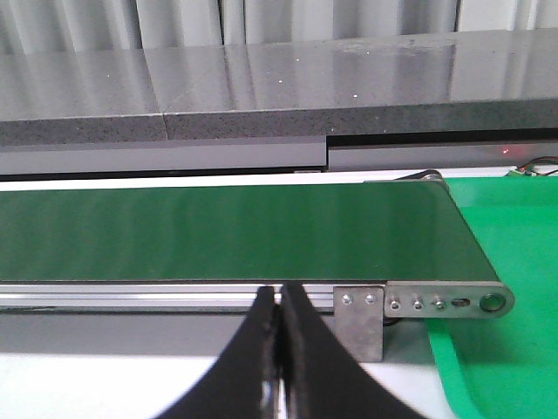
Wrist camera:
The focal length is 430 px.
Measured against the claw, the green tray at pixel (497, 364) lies right.
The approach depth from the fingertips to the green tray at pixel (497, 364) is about 14.8 cm.
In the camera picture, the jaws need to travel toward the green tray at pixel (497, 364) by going down.
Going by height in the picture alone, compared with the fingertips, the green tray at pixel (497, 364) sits lower.
